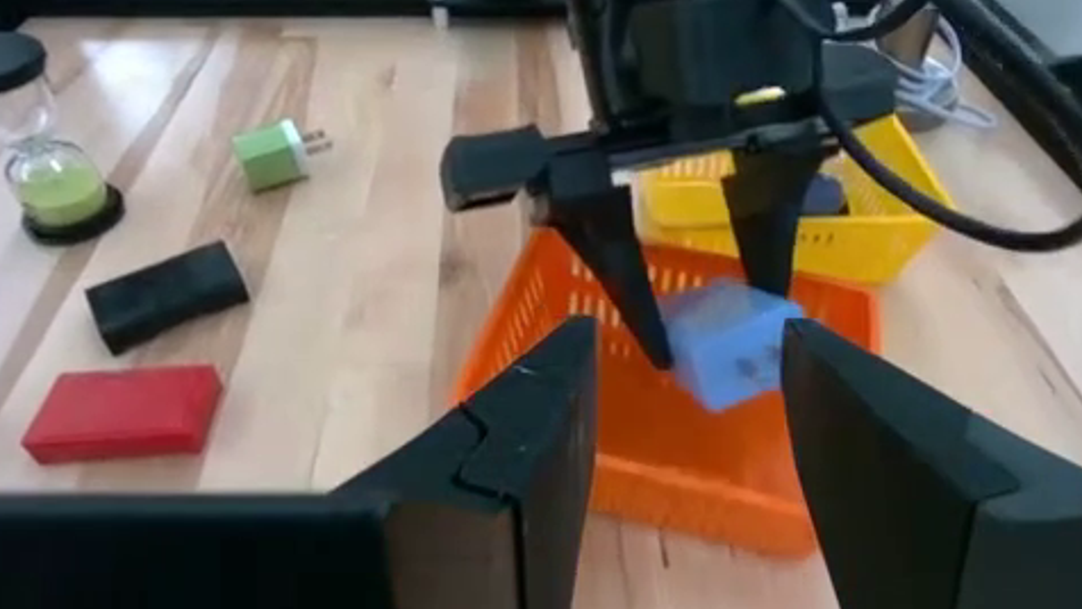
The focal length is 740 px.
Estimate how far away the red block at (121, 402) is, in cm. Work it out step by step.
Real size ~ 3.6 cm
Edge pixels: (119, 372), (125, 456)
Size in the image = sqrt((125 - 119)**2 + (456 - 372)**2) = 84 px
Depth = focal length * real size / size in the image = 740 * 3.6 / 84 = 31.7 cm
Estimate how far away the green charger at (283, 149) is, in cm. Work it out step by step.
Real size ~ 3.5 cm
Edge pixels: (274, 122), (294, 181)
Size in the image = sqrt((294 - 274)**2 + (181 - 122)**2) = 62 px
Depth = focal length * real size / size in the image = 740 * 3.5 / 62 = 41.8 cm
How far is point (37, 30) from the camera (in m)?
0.547
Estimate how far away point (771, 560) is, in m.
0.285
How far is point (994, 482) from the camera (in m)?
0.060
